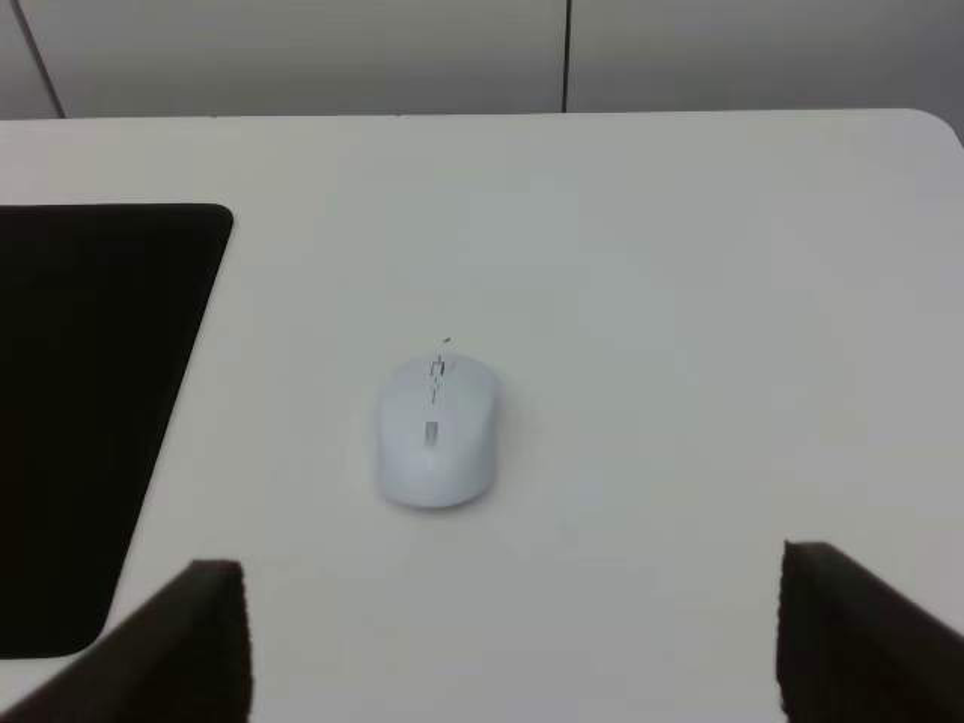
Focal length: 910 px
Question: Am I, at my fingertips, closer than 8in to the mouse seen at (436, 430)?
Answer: no

